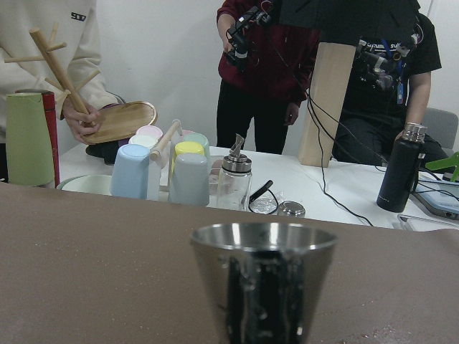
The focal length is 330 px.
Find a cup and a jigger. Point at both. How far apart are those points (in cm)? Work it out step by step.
Cup: at (130, 175), depth ≈ 55.4 cm
Jigger: at (263, 270), depth ≈ 20.2 cm
Gap across the image ≈ 19.4 cm
Depth gap = 55.4 - 20.2 = 35.2 cm
Straight-line distance = √(gap across the image² + depth gap²) = √(19.4² + 35.2²) = 40.2 cm
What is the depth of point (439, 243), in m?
0.513
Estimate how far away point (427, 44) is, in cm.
143.8
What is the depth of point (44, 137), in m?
0.553
